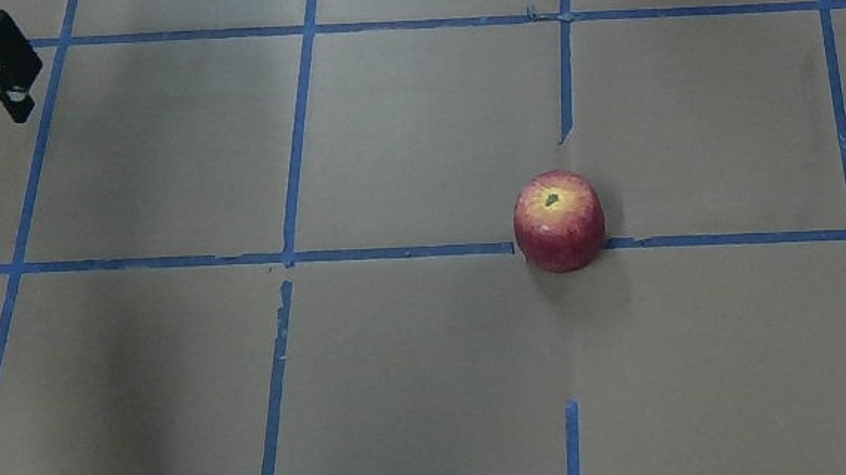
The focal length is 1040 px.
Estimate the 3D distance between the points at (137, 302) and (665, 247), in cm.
45.2
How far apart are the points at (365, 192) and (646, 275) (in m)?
0.259
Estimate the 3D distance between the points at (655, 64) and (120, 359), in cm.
53.2
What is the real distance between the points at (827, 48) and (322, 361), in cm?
53.1
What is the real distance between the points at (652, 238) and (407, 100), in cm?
26.2
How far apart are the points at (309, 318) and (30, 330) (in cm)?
23.8
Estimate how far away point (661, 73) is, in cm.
94.8
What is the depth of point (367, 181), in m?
0.923
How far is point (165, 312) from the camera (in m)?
0.879
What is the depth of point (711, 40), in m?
0.957
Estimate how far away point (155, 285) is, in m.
0.896
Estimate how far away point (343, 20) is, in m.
0.993
